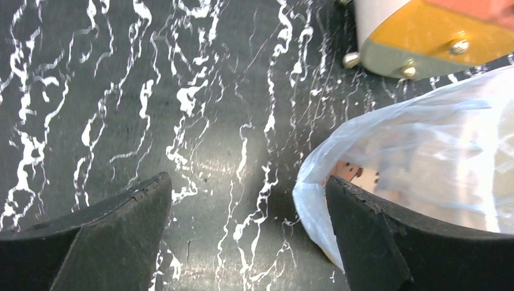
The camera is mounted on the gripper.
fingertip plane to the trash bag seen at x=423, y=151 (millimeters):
49
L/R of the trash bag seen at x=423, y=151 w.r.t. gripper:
right
